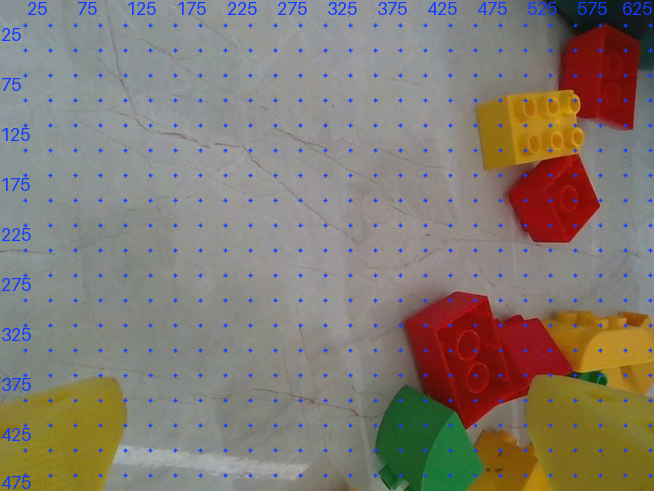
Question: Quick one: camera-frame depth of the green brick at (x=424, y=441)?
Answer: About 0.153 metres from the camera.

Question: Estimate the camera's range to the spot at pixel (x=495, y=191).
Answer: I'd say 0.203 metres.

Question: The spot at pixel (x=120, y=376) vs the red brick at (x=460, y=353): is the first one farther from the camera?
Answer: no

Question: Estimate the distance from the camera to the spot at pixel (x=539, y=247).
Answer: I'd say 0.217 metres.

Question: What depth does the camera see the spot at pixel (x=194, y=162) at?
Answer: 0.141 metres or so.

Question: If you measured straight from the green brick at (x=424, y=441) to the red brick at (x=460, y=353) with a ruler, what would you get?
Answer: About 0.039 metres.

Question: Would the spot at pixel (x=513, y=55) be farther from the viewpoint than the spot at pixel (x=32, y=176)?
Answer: yes

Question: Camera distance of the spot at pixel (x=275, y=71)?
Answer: The camera is 0.152 metres from the spot at pixel (x=275, y=71).

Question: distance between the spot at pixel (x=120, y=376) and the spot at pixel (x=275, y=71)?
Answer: My estimate is 0.122 metres.

